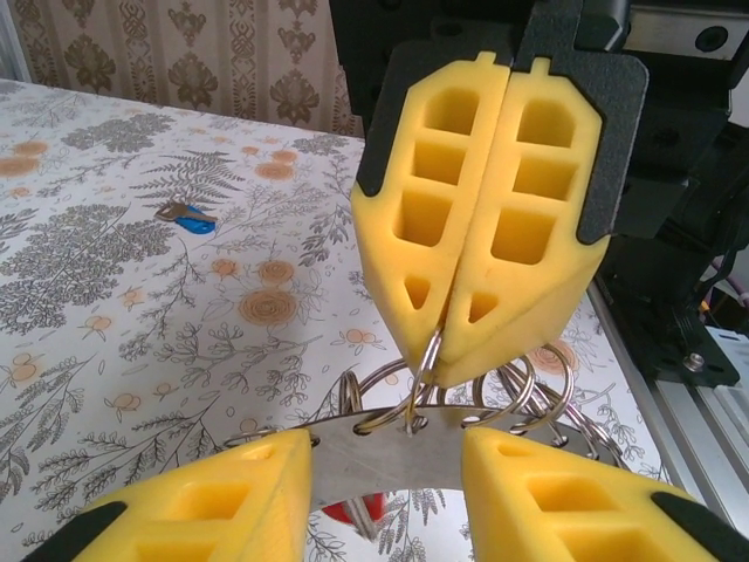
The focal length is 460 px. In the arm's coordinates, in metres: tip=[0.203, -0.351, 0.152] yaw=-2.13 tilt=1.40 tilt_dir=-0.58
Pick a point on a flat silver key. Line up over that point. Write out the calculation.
Flat silver key: at (386, 454)
Going straight down, the gripper lands at: (387, 449)
Gap right in the picture ≈ 0.001 m
Gap up in the picture ≈ 0.003 m
Picture right, in the arm's axes = (cos(yaw), sin(yaw)) = (cos(-2.13), sin(-2.13)) = (-0.531, -0.848)
Picture up, in the arm's axes = (-sin(yaw), cos(yaw)) = (0.848, -0.531)
Move = gap right × picture right + gap up × picture up = 0.001 × (-0.531, -0.848) + 0.003 × (0.848, -0.531) = (0.002, -0.002) m
Goal = tip + move = (0.203, -0.351) + (0.002, -0.002) = (0.205, -0.353) m
Length of the move = √(0.002² + (-0.002)²) = 0.003 m
Already lined up (within 0.02 m)? 0.003 < 0.02, so yes
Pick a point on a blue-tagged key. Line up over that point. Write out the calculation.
Blue-tagged key: at (187, 218)
Going straight down, the gripper lands at: (387, 449)
Gap right in the picture ≈ -0.152 m
Gap up in the picture ≈ 0.290 m
Picture right, in the arm's axes = (cos(yaw), sin(yaw)) = (cos(-2.13), sin(-2.13)) = (-0.531, -0.848)
Picture up, in the arm's axes = (-sin(yaw), cos(yaw)) = (0.848, -0.531)
Move = gap right × picture right + gap up × picture up = -0.152 × (-0.531, -0.848) + 0.290 × (0.848, -0.531) = (0.327, -0.025) m
Goal = tip + move = (0.203, -0.351) + (0.327, -0.025) = (0.530, -0.376) m
Length of the move = √(0.327² + (-0.025)²) = 0.328 m
Already lined up (within 0.02 m)? 0.328 ≥ 0.02, so no
